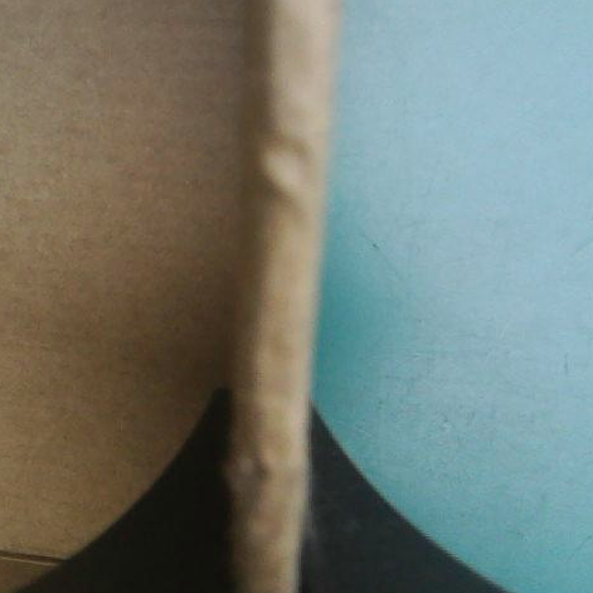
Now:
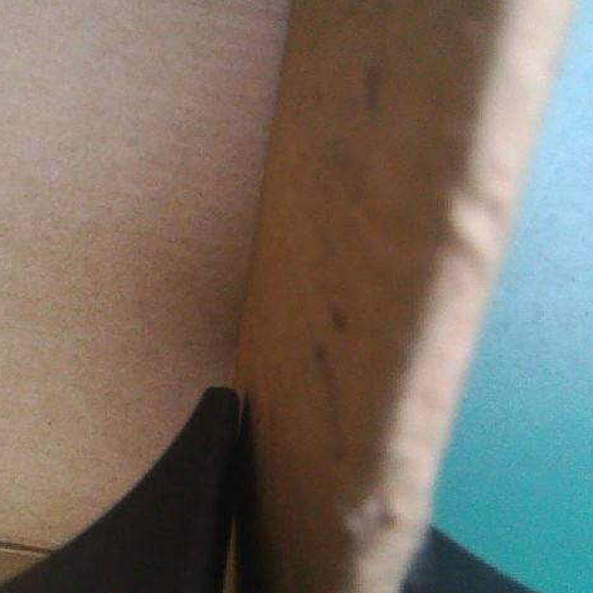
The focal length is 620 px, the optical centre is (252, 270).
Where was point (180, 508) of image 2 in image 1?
on the gripper
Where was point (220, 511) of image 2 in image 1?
on the gripper
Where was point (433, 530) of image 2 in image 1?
on the gripper
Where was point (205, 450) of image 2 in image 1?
on the gripper
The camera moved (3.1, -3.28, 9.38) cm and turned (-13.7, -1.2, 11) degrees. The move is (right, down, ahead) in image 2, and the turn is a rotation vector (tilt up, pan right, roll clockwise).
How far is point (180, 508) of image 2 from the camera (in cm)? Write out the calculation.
Match in image 1: it moves with the camera, so can't triangulate
Depth by eye ≈ 7.8 cm
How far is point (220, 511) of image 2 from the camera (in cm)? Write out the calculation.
Match in image 1: it moves with the camera, so can't triangulate
Depth by eye ≈ 8.3 cm
